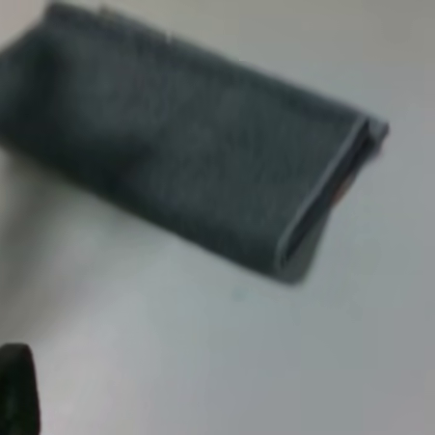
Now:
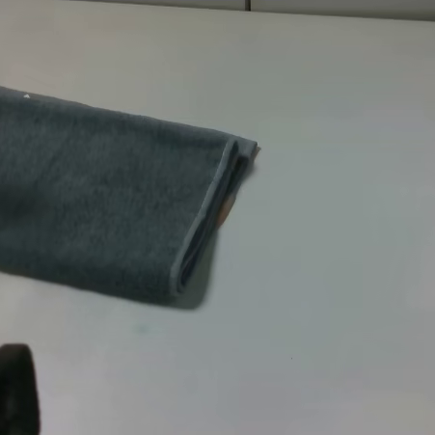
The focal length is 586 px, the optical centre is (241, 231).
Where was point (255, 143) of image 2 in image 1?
[386, 124]
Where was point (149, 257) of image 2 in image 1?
[259, 224]
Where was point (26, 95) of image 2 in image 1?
[167, 39]
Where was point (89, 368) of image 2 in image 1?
[184, 320]
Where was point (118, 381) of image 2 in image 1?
[209, 339]
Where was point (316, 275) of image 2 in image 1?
[426, 277]
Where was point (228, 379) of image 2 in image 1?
[315, 362]
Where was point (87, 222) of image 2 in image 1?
[205, 177]
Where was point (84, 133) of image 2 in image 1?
[216, 86]
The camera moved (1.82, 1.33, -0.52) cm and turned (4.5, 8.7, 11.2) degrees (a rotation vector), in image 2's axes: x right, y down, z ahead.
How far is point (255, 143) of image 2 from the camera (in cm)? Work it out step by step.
Match in image 1: (386, 124)
Lens distortion: small
Corrected for the turn = (386, 124) rotated by (-4.5, -8.7, -11.2) degrees = (276, 156)
Disparity in x = 276 − 255 = 21 px
Pixels from centre = 276 − 241 = 35 px
Depth = (focal length × move right − pixels from centre × move ahead) ÷ disparity = (586 × 1.82 − 35 × (-0.52)) ÷ 21 = (1066.52 − (-18.2)) ÷ 21 = 1084.72 ÷ 21 = 51.7 cm
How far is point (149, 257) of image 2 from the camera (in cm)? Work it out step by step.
Match in image 1: (259, 224)
Lens distortion: small
Corrected for the turn = (259, 224) rotated by (-4.5, -8.7, -11.2) degrees = (173, 275)
Disparity in x = 173 − 149 = 24 px
Pixels from centre = 173 − 241 = -68 px
Depth = (focal length × move right − pixels from centre × move ahead) ÷ disparity = (586 × 1.82 − (-68) × (-0.52)) ÷ 24 = (1066.52 − 35.36) ÷ 24 = 1031.16 ÷ 24 = 43.0 cm
